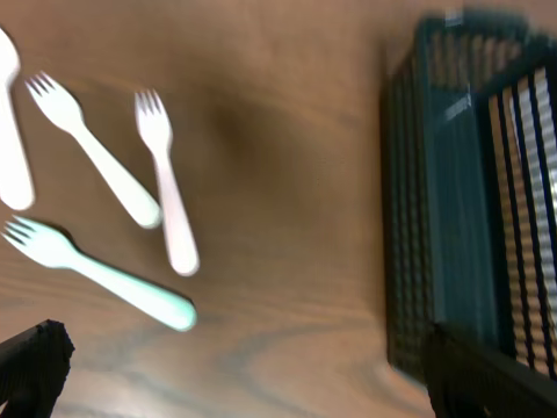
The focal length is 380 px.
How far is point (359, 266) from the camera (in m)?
0.32
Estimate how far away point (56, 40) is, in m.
0.33
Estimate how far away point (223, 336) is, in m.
0.29
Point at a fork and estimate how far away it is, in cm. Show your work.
Position in the image: (58, 105)
Edges: (34, 77), (158, 222)
Size in the image = √((158 - 34)² + (222 - 77)²) = 191 px
True size ≈ 16.3 cm
Distance = focal length × true size / size in the image = 380 × 16.3 / 191 = 32.4 cm
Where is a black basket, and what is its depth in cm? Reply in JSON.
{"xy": [494, 272], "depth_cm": 32.5}
